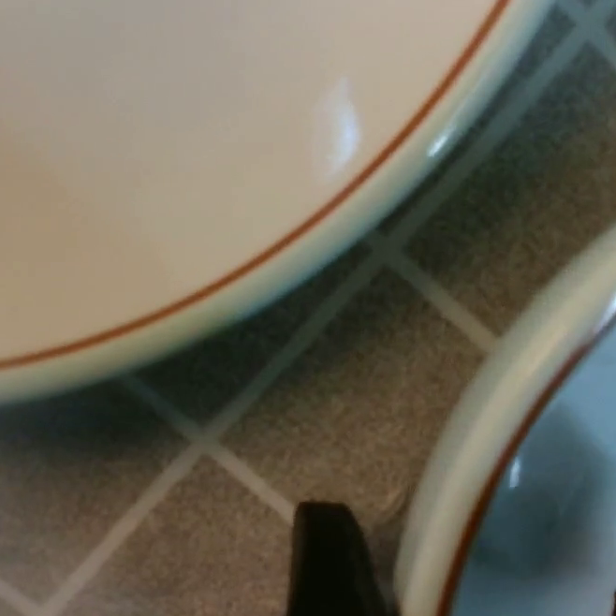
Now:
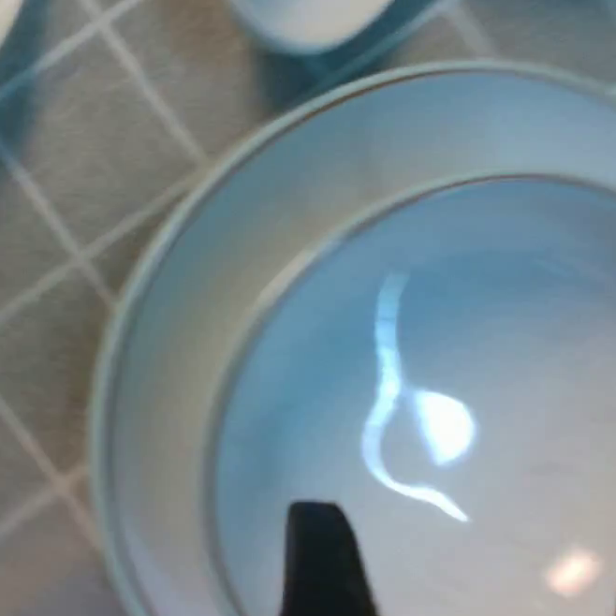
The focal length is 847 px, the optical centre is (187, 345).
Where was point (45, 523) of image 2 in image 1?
out of view
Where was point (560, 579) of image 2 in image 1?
out of view
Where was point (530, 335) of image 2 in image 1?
out of view
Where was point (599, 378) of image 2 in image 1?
out of view
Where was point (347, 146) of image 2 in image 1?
out of view
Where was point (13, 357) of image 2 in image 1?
out of view
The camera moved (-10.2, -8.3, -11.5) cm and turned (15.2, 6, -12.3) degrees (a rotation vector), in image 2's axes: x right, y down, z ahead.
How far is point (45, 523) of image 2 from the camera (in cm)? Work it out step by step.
In image 1: out of view, so can't triangulate
Depth by eye ≈ 22.6 cm
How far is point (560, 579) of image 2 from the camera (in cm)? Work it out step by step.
In image 1: out of view, so can't triangulate
Depth by eye ≈ 23.3 cm
